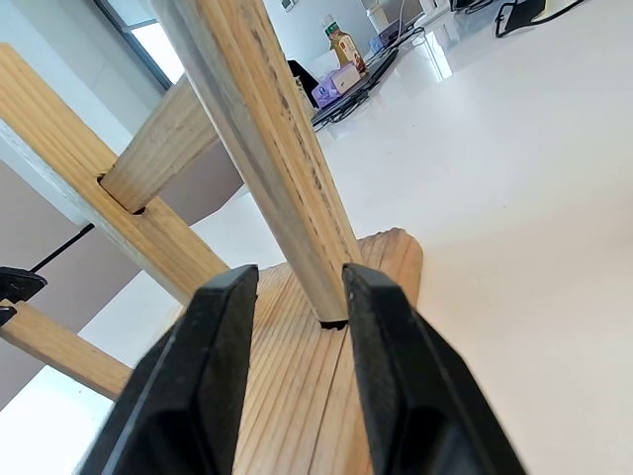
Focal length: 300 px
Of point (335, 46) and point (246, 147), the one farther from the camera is point (335, 46).
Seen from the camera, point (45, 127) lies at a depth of 16.7 cm.
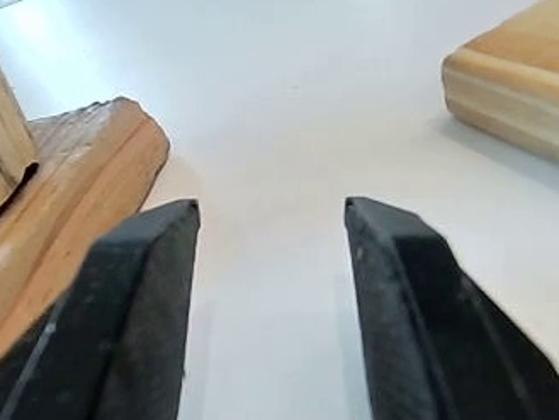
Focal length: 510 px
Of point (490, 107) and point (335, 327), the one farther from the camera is point (490, 107).
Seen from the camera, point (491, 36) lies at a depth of 14.4 cm.
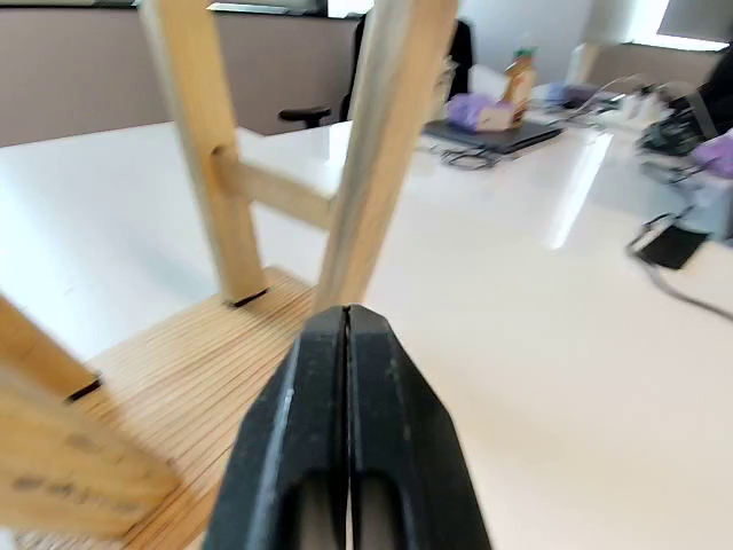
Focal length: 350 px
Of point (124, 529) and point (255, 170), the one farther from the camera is point (255, 170).
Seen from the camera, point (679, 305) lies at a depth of 35.6 cm.
